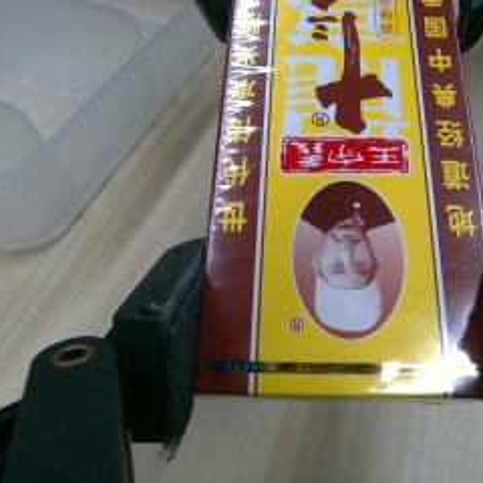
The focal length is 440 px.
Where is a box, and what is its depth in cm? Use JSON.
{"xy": [349, 306], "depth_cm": 8.4}
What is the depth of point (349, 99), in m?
0.101
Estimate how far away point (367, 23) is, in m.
0.113
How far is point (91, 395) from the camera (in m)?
0.056
